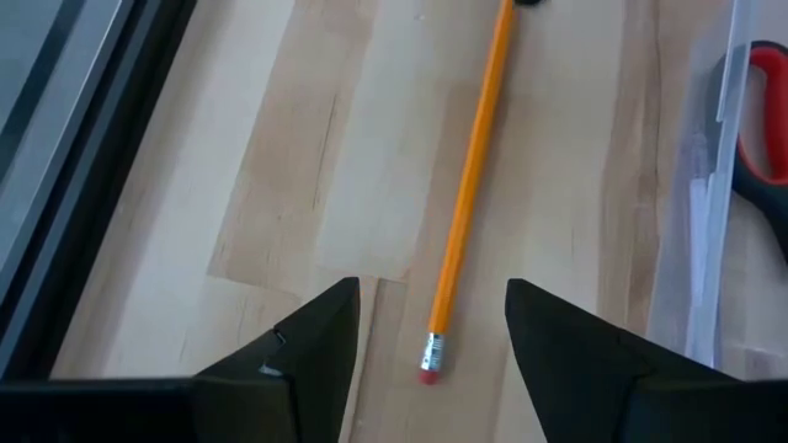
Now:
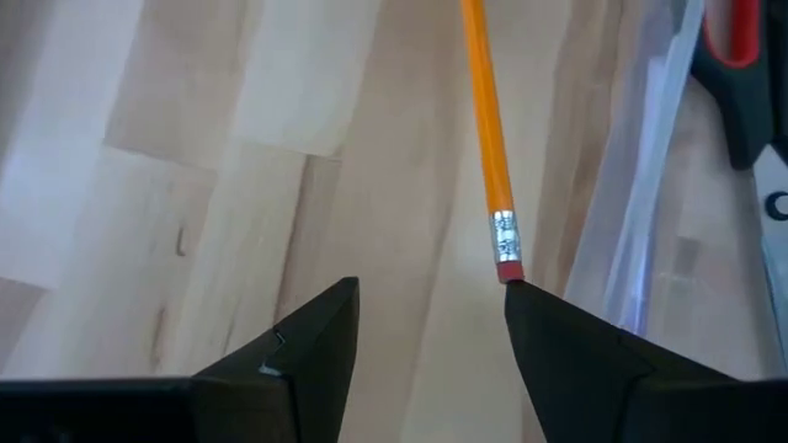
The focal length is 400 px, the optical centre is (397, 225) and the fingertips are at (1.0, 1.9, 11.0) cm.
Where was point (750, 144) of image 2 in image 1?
out of view
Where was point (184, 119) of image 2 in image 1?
[273, 249]
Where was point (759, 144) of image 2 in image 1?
out of view
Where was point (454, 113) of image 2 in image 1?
[508, 237]
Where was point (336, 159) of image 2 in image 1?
[404, 282]
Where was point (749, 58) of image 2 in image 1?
[786, 176]
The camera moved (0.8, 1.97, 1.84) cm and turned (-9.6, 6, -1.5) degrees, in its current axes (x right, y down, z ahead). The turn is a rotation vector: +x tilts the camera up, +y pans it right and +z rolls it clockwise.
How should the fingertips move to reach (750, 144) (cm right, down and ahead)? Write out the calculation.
Same point in image 1: out of view, so can't triangulate
Depth by eye ≈ 14.5 cm
Right of the camera ≈ 13.0 cm
Down from the camera ≈ -3.0 cm
Offset = (right, down, depth) − fingertips = (13.0, -3.0, 14.5) − (1.0, 1.9, 11.0) = (12.0, -4.9, 3.5) cm
Is that point where the fingertips would close? no
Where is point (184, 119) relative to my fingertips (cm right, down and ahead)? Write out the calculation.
Same point in image 1: (273, 249)
Lens distortion: small
Without the rotation = (273, 249) rotated by (9.6, -6, 1.5) degrees = (225, 177)
Parallax in y = 177 − 119 = 58 px
Pixels from centre = 177 − 225 = -48 px
Depth = (focal length × move down − pixels from centre × move ahead) / parallax = (400 × 1.97 − (-48) × 1.84) / 58 = (788 − (-88.32)) / 58 = 876.32 / 58 = 15.1 cm
Right of the camera = (x − centre x) × depth / focal length = (184 − 397) × 15.1 / 400 = -8.0 cm
Down from the camera = (y − centre y) × depth / focal length = (119 − 225) × 15.1 / 400 = -4.0 cm
Offset = (right, down, depth) − fingertips = (-8.0, -4.0, 15.1) − (1.0, 1.9, 11.0) = (-9.0, -5.9, 4.1) cm
Is that point where the fingertips would close? no
